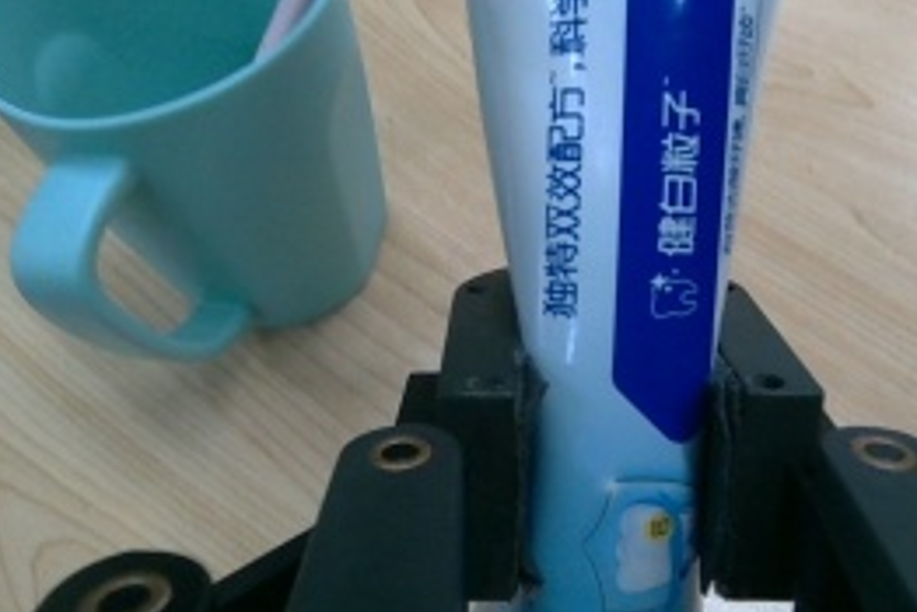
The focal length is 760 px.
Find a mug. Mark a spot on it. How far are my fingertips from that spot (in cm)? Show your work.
Where the fingertips would meet: at (586, 344), depth ≈ 11.2 cm
Mug: at (190, 113), depth ≈ 15.4 cm
Ahead = object depth - fingertip depth = 15.4 - 11.2 = 4.2 cm
Right of the fingertips ≈ -7.7 cm
Down from the fingertips ≈ -4.4 cm
Total distance = √(ahead² + right² + down²) = √(4.2² + (-7.7)² + (-4.4)²) = 9.8 cm
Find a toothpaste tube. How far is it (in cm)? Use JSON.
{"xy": [628, 183], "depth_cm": 7.6}
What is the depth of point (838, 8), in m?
0.305
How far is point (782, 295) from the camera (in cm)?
23.7
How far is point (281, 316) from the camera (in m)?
0.230
